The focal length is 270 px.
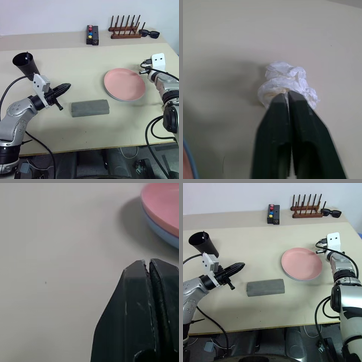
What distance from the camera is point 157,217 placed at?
0.276 metres

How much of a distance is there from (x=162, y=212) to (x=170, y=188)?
64 mm

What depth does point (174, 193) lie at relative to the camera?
0.372 meters

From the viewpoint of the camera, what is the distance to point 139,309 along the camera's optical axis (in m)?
0.066

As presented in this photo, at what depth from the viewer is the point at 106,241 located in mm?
299

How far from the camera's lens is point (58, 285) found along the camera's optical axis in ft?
0.812

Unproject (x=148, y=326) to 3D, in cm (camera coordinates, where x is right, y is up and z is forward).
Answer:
(1.4, -1.3, 6.2)

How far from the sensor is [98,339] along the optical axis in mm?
65

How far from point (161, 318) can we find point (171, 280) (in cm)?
1.4

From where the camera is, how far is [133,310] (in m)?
0.066

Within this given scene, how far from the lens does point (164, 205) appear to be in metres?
0.349

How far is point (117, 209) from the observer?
14.04 inches

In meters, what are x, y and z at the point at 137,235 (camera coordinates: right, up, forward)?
(0.056, 0.044, 0.309)

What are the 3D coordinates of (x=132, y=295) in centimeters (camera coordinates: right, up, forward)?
(1.1, -0.6, 7.1)
